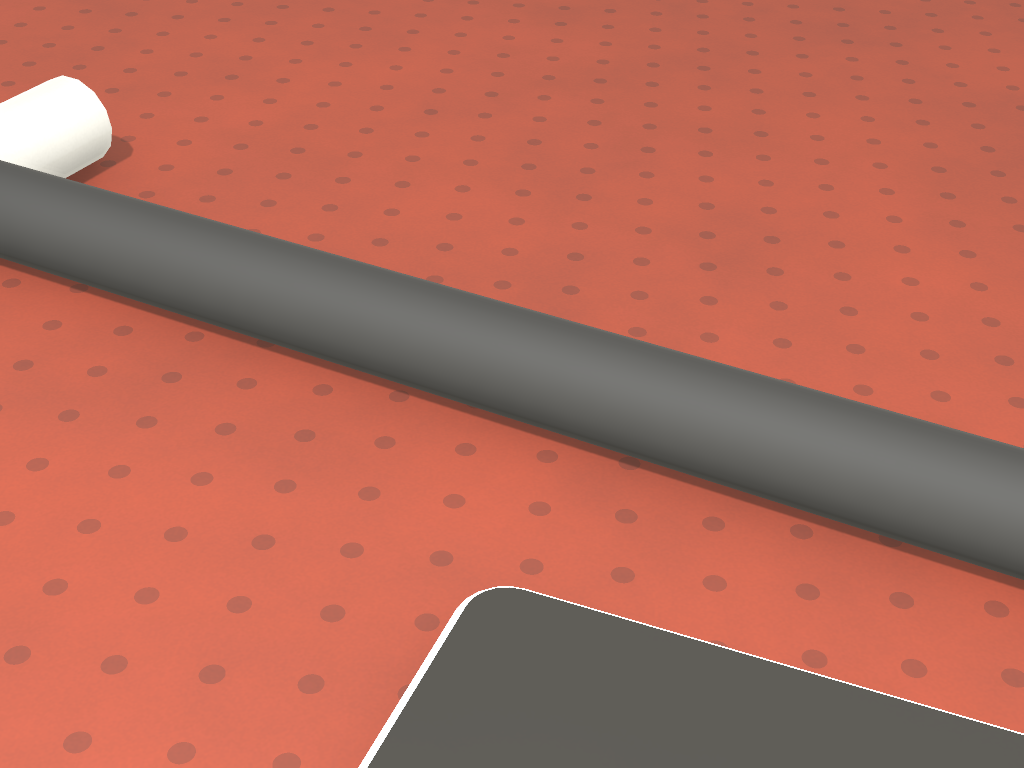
[request] camera to the point at <960, 237> distance pls
Reply in plain English.
[reply] From the lens, the point at <960, 237> is about 0.394 m away.
[request] Checking: how far is the point at <28, 154> from the point at <971, 723>? Reply in plain English.
[reply] The vector from the point at <28, 154> to the point at <971, 723> has a length of 0.288 m.
[request] Is the camera closer to the point at <971, 723> than to the point at <325, 524>? (yes/no)
[reply] yes
[request] How far is the point at <874, 395> from me, looking through this camera? Reply in plain English.
[reply] The distance from the camera to the point at <874, 395> is 0.327 m.
[request] Find the difference in distance from the camera, the point at <28, 154> versus the point at <797, 684>. Reply in plain English.
[reply] Measured from the camera, the point at <28, 154> sits behind the point at <797, 684> by 0.144 m.
[request] depth from camera for the point at <522, 311>
Reply in plain English.
[reply] From the viewpoint of this photo, the point at <522, 311> is 0.306 m away.
[request] The point at <960, 237> is how far from the point at <874, 395>? Reply in plain English.
[reply] Going straight from the point at <874, 395> to the point at <960, 237> covers 0.091 m.
